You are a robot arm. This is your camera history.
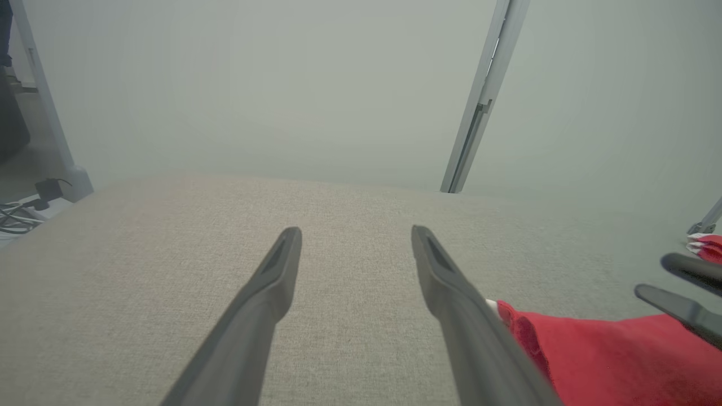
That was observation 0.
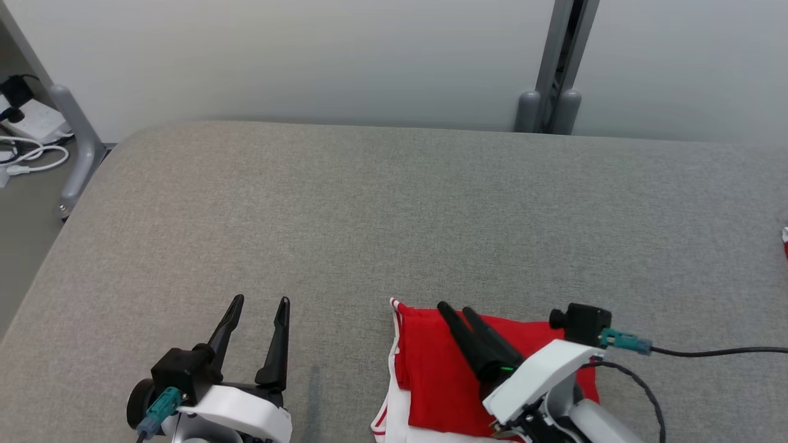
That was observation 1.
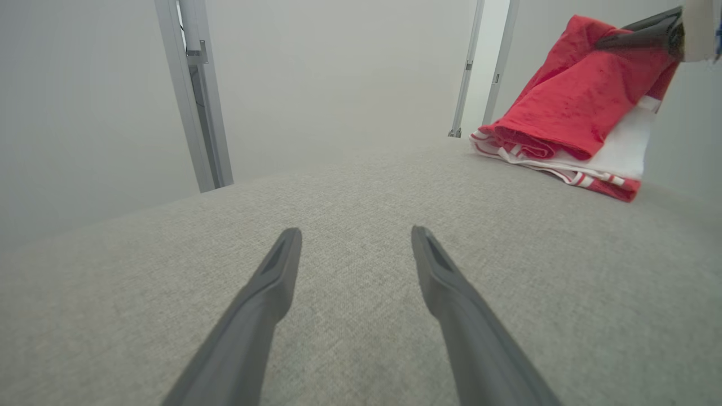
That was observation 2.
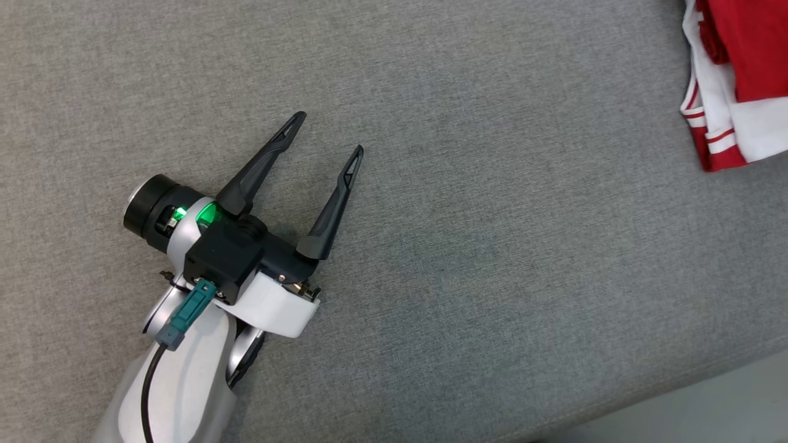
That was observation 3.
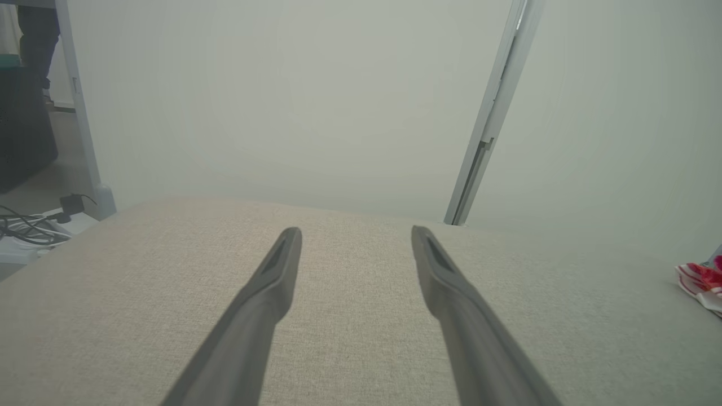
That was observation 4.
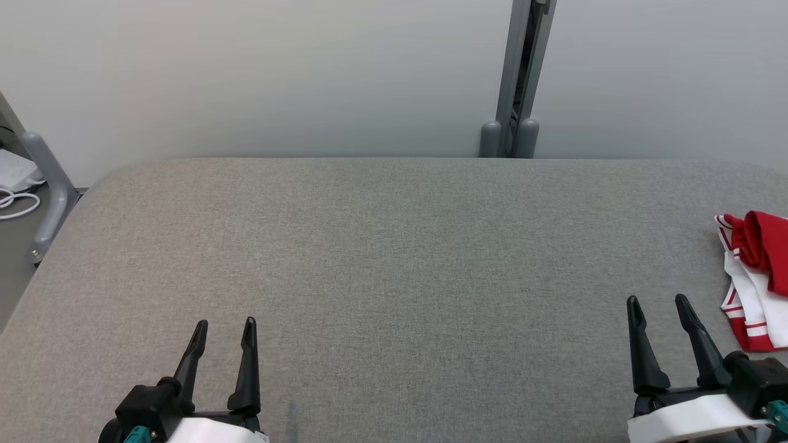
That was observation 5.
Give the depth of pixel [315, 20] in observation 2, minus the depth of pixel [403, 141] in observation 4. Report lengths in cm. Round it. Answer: -17 centimetres
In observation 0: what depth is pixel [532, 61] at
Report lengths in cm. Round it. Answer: 64 centimetres
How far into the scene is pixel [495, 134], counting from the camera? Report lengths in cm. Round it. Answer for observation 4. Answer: 73 centimetres
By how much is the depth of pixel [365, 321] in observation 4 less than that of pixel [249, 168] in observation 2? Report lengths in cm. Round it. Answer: 31 centimetres
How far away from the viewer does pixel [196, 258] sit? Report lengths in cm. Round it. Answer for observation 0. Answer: 26 centimetres
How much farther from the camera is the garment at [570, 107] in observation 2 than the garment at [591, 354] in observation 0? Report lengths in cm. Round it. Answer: 14 centimetres
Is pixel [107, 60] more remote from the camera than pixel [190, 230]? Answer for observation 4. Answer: yes
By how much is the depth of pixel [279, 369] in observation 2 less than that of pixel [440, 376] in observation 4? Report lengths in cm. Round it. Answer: 11 centimetres
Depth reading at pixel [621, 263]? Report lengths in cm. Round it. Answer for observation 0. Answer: 35 centimetres
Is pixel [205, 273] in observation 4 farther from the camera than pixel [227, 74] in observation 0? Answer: no
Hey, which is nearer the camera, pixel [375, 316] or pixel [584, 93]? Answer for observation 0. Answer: pixel [375, 316]
